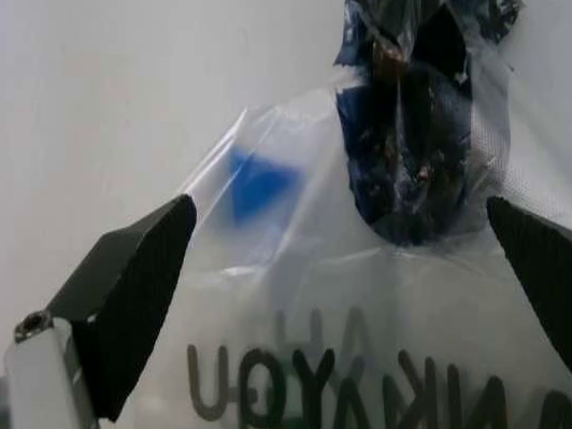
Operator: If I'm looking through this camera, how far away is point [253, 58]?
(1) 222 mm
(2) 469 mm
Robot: (1) 222 mm
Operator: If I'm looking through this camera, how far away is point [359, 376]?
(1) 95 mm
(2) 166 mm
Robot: (2) 166 mm
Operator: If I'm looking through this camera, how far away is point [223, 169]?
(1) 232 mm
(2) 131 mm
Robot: (1) 232 mm
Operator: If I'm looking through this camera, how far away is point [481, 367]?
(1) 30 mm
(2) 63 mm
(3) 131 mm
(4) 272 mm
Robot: (3) 131 mm
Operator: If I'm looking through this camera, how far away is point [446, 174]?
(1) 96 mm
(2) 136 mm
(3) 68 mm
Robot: (2) 136 mm
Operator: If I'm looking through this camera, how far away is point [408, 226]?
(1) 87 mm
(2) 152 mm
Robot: (2) 152 mm
